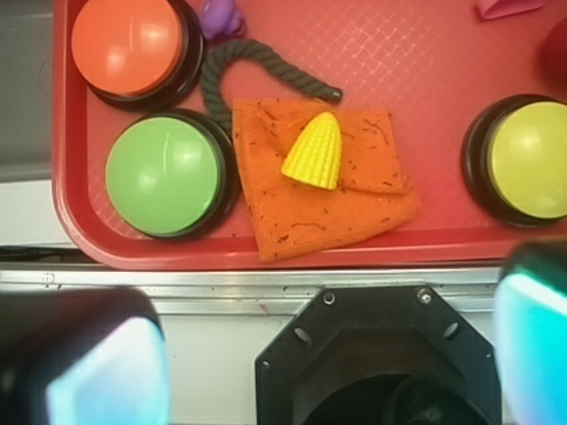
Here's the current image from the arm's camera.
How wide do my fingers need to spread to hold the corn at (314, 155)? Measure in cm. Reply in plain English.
The width of the corn at (314, 155) is 2.7 cm.

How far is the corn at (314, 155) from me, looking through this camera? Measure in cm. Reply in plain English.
From where the picture was taken, the corn at (314, 155) is about 24.7 cm away.

